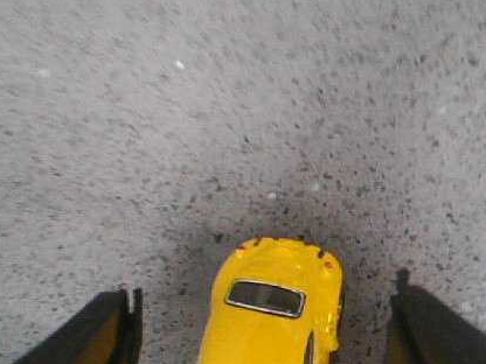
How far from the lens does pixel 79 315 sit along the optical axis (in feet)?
0.331

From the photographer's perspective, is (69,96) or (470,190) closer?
(470,190)

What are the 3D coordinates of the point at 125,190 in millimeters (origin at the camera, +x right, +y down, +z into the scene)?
(-51, 4, 251)

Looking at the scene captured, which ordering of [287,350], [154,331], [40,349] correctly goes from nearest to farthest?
[40,349] → [287,350] → [154,331]

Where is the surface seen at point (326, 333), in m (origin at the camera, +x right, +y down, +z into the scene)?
(0.027, 0.049, 0.183)

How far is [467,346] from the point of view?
8.6 cm

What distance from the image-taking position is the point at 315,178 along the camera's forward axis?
0.738ft

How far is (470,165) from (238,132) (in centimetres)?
9.1

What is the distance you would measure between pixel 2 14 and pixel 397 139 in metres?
0.202

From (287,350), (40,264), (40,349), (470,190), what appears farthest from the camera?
(40,264)

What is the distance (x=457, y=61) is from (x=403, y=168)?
0.147 feet

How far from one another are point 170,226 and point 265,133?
0.183 feet

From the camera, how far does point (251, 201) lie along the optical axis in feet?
0.761

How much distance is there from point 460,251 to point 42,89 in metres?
0.198

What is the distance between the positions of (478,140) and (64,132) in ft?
0.581

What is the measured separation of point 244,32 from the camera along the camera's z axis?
0.245 m

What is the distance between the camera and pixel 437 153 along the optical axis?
21.2 cm

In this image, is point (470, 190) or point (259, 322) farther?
point (470, 190)

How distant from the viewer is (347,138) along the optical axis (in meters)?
0.223

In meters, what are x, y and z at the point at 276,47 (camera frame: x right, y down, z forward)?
(0.014, -0.056, 0.239)

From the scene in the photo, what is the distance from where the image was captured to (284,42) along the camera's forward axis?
0.782 ft

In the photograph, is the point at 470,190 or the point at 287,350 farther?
the point at 470,190

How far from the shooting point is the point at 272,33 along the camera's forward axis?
0.241m
